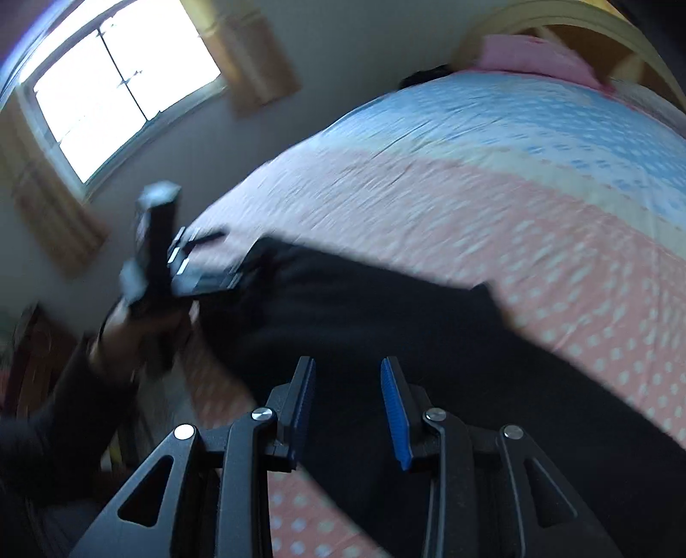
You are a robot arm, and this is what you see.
Relative to the camera, point (447, 277) sits at a depth of 21.5 cm.
The real-world distance between point (447, 277) and point (291, 85) is approximately 144.3 cm.
In this image, the depth of point (541, 415) is roughly 11.3 cm.
Point (516, 239) and point (460, 128) differ in depth, and the closer of them is point (516, 239).
The distance between the lens and point (380, 325) is 19.5 cm.
Relative to the camera, point (291, 85) sits at a depth of 105.7 cm.
Point (142, 168) has a depth from the camera of 88.9 cm.
